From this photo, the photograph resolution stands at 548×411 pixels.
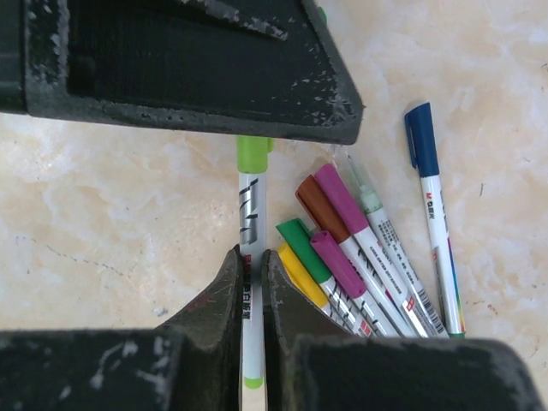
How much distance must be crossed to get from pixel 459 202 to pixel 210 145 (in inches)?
6.01

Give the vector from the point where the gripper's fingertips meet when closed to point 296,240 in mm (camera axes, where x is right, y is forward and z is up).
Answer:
(20, 61, 2)

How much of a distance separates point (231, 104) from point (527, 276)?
22.4cm

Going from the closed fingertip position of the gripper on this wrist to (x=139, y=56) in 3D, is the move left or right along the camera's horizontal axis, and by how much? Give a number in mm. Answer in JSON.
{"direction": "left", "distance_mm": 17}

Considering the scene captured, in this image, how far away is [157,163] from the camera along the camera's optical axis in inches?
8.63

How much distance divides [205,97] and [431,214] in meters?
0.175

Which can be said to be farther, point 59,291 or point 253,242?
point 59,291

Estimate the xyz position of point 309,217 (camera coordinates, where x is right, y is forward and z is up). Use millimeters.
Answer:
(21, 221, -7)

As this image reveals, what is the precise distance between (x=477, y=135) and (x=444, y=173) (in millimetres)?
30

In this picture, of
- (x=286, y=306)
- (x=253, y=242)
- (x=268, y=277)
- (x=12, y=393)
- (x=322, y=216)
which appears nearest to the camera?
(x=12, y=393)

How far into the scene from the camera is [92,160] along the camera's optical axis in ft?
0.716

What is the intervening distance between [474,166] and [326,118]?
161mm

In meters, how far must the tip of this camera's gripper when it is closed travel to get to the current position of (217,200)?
0.080

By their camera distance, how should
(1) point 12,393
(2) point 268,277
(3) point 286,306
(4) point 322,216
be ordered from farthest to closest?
(4) point 322,216 → (2) point 268,277 → (3) point 286,306 → (1) point 12,393

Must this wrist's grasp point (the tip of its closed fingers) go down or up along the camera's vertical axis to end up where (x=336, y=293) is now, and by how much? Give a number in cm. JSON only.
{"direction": "down", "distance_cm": 2.9}

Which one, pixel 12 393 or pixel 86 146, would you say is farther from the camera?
pixel 86 146

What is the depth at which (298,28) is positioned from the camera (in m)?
0.090

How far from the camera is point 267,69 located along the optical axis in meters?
0.088

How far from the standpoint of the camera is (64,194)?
0.218 meters

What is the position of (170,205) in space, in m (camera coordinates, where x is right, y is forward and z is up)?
(-0.062, 0.220, 0.000)

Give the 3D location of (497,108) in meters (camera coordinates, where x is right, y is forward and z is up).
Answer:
(0.134, 0.223, 0.058)

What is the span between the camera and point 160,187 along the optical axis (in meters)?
0.219

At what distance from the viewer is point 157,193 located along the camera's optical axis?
0.219 meters

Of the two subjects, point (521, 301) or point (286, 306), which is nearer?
point (286, 306)

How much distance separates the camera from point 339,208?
20.7cm

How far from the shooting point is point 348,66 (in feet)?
0.724

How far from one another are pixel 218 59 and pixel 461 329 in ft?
0.682
